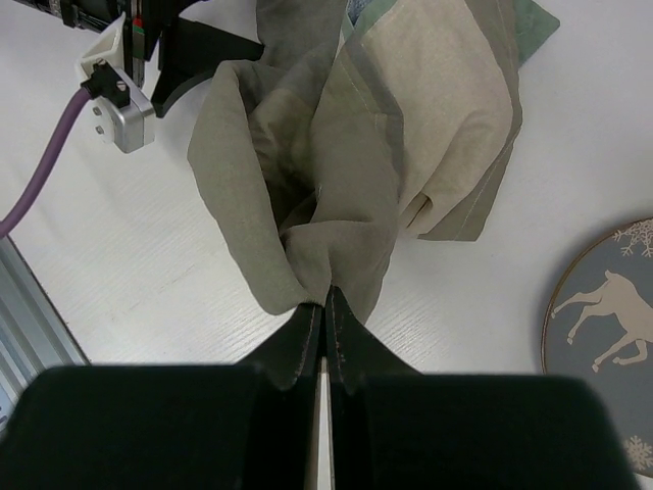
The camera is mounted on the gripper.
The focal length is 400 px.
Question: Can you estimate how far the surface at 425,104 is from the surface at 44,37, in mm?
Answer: 395

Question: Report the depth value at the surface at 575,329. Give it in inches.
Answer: 13.2

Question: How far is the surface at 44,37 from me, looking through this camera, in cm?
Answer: 40.2

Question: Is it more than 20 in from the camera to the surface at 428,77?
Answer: nope

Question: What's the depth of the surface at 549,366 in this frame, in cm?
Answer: 33.2

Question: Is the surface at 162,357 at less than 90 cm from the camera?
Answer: yep

